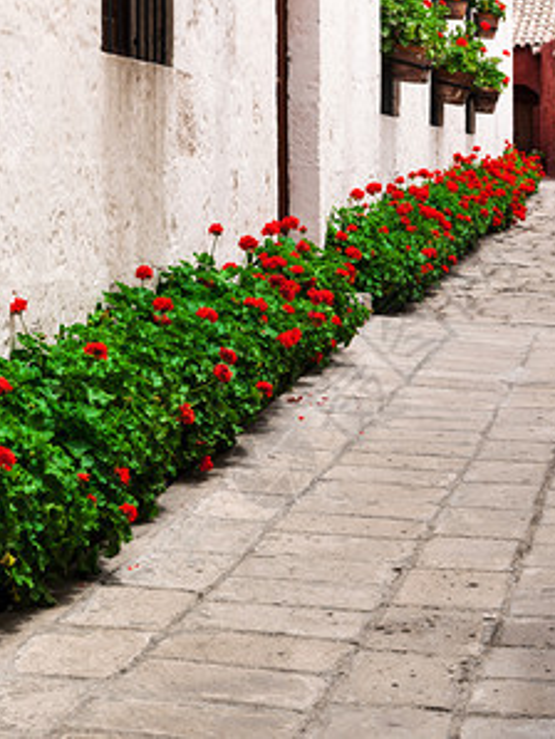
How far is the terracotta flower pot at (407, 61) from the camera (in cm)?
1232.0
